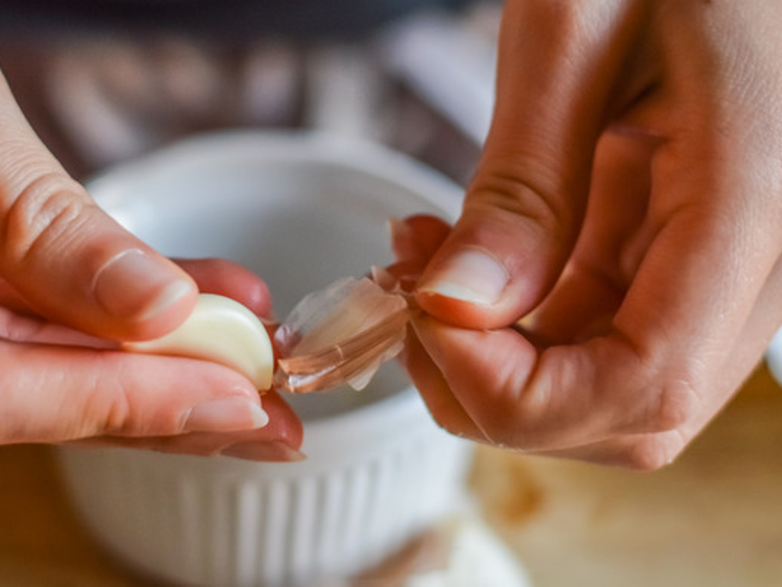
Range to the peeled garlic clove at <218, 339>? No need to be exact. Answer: Looks like 27 centimetres.
